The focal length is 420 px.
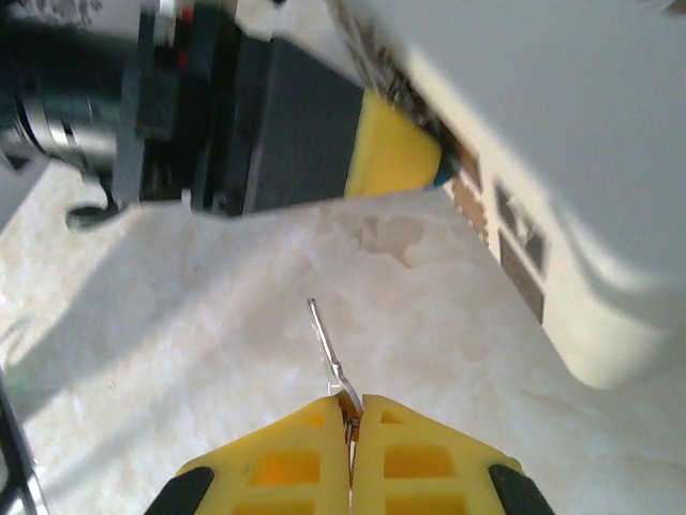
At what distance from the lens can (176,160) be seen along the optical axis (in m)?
0.138

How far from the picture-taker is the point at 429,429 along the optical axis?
0.075 meters

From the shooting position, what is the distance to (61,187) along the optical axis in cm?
49.7

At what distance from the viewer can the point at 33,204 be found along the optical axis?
20.46 inches

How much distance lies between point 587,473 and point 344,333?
0.123 m

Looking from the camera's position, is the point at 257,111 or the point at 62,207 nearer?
the point at 257,111

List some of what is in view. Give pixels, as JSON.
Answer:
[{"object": "key", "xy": [325, 341]}]

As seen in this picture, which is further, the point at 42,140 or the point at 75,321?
the point at 75,321

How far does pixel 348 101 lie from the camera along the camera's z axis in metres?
0.131

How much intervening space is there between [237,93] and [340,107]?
0.111ft

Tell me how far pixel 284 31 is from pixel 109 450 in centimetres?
36.6

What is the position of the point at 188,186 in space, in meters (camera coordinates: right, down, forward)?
(-0.054, -0.026, 0.146)

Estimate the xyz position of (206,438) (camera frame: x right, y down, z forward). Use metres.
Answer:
(-0.081, 0.104, 0.248)

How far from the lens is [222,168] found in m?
0.143

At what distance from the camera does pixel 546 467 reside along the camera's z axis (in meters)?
0.161

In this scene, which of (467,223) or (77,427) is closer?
(467,223)

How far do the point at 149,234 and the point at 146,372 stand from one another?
0.125 metres

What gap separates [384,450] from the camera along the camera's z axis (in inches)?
2.74
